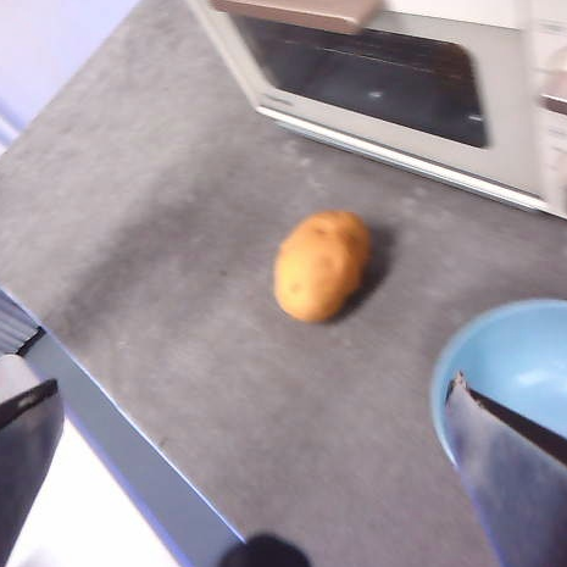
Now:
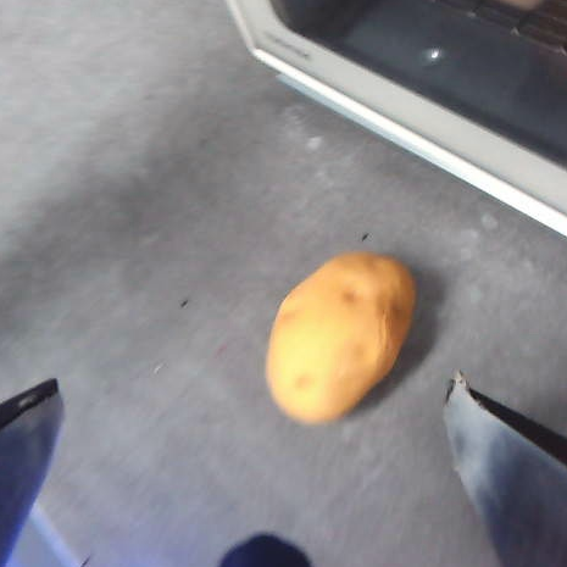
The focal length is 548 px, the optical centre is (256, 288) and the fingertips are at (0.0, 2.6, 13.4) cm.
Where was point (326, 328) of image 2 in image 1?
[306, 251]
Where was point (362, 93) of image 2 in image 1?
[332, 122]
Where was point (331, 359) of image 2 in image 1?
[311, 269]
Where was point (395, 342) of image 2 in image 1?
[354, 258]
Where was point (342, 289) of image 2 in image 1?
[315, 228]
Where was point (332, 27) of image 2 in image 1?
[310, 87]
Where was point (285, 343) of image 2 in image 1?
[284, 266]
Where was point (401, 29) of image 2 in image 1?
[356, 83]
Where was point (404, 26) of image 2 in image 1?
[357, 80]
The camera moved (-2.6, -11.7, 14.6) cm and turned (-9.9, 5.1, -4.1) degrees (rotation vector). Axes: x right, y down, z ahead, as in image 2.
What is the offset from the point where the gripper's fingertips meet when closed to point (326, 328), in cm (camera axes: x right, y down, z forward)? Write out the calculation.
Same point in image 1: (306, 251)
Lens distortion: small
Corrected for the turn = (306, 251) rotated by (9.9, -5.1, 4.1) degrees = (264, 156)
Disparity in y = 156 - 328 = -172 px
Pixels from centre = 156 - 288 = -132 px
Depth = (focal length · move down - pixels from centre · move ahead) / disparity = (548 · (-11.7) - (-132) · 14.6) / (-172) = (-6411.6 - (-1927.2)) / (-172) = -4484.4 / (-172) = 26.1 cm
Right of the camera = (x - centre x) · depth / focal length = (326 - 256) · 26.1 / 548 = 3.3 cm
Down from the camera = (y - centre y) · depth / focal length = (328 - 288) · 26.1 / 548 = 1.9 cm
From the fingertips = (right, down, depth) - fingertips = (3.3, 1.9, 26.1) - (0.0, 2.6, 13.4) = (3.3, -0.7, 12.7) cm
Is that point where the fingertips would close? no
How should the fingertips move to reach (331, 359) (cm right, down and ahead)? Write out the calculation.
Same point in image 1: (311, 269)
Lens distortion: small
Corrected for the turn = (311, 269) rotated by (9.9, -5.1, 4.1) degrees = (267, 175)
Disparity in y = 175 - 359 = -184 px
Pixels from centre = 175 - 288 = -113 px
Depth = (focal length · move down - pixels from centre · move ahead) / disparity = (548 · (-11.7) - (-113) · 14.6) / (-184) = (-6411.6 - (-1649.8)) / (-184) = -4761.8 / (-184) = 25.9 cm
Right of the camera = (x - centre x) · depth / focal length = (331 - 256) · 25.9 / 548 = 3.5 cm
Down from the camera = (y - centre y) · depth / focal length = (359 - 288) · 25.9 / 548 = 3.4 cm
From the fingertips = (right, down, depth) - fingertips = (3.5, 3.4, 25.9) - (0.0, 2.6, 13.4) = (3.5, 0.8, 12.5) cm
Is that point where the fingertips would close? no
